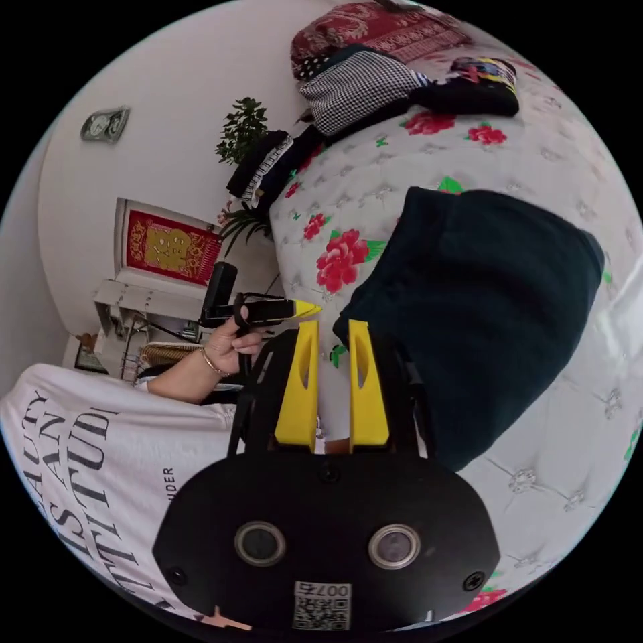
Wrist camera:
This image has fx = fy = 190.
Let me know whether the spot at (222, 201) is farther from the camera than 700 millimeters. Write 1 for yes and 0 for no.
1

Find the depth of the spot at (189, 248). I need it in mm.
1459 millimeters

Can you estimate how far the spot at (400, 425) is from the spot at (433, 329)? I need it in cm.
15.2 centimeters

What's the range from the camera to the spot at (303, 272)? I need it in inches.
15.8 inches

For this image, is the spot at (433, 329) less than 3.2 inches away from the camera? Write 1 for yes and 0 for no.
0

